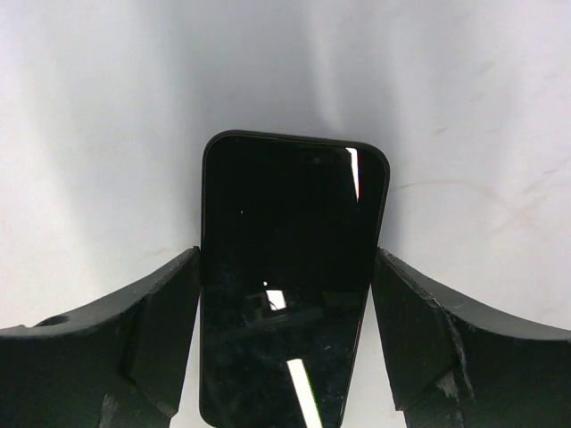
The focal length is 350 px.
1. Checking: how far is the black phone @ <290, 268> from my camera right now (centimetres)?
About 14.4 centimetres.
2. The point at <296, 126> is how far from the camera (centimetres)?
About 13.8 centimetres.
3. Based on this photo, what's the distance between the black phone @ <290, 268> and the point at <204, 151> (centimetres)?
About 5.8 centimetres.
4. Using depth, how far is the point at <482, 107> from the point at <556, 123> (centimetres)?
About 2.7 centimetres.
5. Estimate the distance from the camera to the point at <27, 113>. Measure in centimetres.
About 15.1 centimetres.
